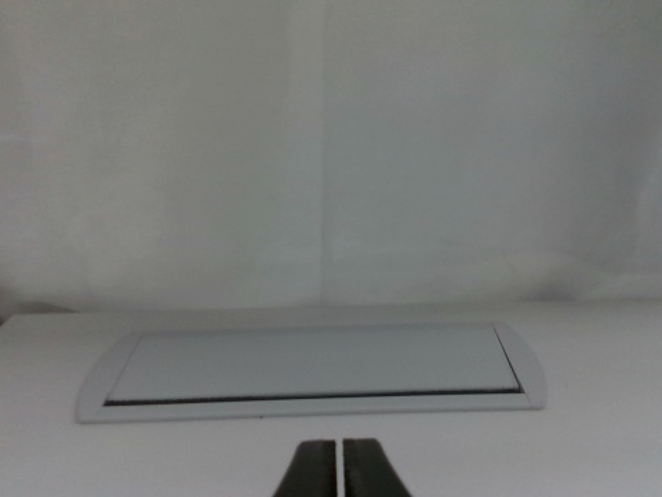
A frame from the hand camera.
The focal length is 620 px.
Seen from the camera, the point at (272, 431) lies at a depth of 42 centimeters.
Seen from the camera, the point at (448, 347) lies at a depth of 50 centimeters.
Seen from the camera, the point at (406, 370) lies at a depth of 47 centimeters.
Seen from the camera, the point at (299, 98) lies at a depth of 50 centimeters.
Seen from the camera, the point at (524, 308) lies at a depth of 55 centimeters.
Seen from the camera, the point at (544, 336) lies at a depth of 51 centimeters.
